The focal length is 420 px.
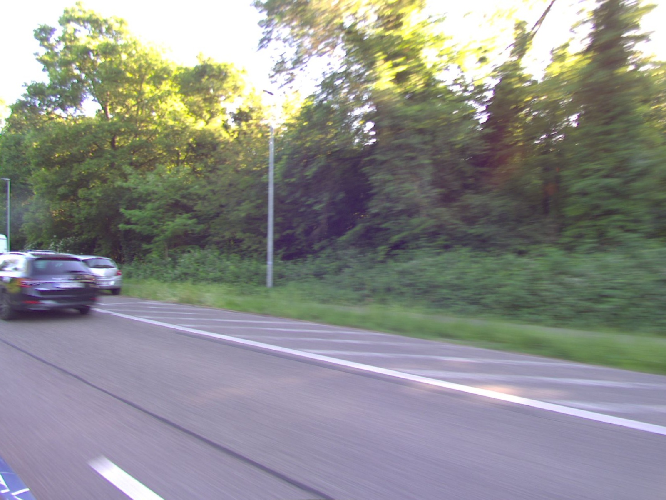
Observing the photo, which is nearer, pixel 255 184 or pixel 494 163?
pixel 255 184

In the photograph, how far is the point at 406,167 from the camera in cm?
1800

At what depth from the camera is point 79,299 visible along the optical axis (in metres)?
7.97

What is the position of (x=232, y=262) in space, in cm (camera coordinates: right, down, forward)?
(-500, 61, 2052)

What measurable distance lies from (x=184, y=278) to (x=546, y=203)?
65.3 ft

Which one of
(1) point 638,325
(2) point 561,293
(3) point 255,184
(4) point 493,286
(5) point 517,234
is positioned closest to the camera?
(1) point 638,325

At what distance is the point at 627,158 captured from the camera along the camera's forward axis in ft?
45.8

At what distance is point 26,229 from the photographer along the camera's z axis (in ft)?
110

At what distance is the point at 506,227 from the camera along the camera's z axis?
17674 mm

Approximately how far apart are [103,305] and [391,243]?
12.8m

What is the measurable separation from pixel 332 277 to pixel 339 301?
143 inches

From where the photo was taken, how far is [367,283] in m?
15.1

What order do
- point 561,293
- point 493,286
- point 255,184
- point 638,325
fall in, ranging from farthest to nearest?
point 255,184 > point 493,286 > point 561,293 > point 638,325

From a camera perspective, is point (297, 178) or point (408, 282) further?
point (297, 178)

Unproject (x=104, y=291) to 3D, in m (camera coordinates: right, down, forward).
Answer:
(-4.66, 0.82, 8.29)

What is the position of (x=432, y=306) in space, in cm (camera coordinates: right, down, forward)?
(305, 168, 1295)

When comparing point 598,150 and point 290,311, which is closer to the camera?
point 290,311

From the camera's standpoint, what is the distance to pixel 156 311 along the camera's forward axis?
38.8 ft

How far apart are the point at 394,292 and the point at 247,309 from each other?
5.01 metres

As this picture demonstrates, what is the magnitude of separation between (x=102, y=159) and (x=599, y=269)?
94.8ft

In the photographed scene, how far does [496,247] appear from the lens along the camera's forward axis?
16.6 meters

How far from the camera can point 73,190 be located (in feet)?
94.6

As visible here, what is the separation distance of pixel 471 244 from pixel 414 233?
2.41 metres
